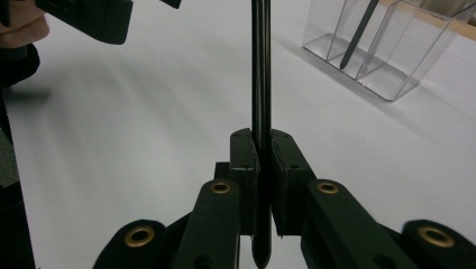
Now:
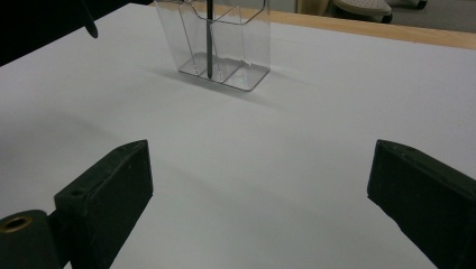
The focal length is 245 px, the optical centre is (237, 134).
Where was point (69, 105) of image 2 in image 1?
[178, 47]
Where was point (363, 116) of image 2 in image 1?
out of view
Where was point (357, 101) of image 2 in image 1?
out of view
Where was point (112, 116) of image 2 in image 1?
[222, 74]
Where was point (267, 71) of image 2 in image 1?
[416, 83]
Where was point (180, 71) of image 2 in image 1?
[304, 47]
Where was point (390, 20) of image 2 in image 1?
out of view
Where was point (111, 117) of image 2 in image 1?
[221, 75]
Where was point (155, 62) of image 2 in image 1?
[276, 28]
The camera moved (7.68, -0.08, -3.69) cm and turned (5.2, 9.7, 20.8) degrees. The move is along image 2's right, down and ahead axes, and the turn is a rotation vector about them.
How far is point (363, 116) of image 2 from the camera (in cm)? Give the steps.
Match in image 1: out of view, so can't triangulate
Depth ≈ 25.7 cm
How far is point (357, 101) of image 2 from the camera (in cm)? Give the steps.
Match in image 1: out of view, so can't triangulate
Depth ≈ 27.3 cm
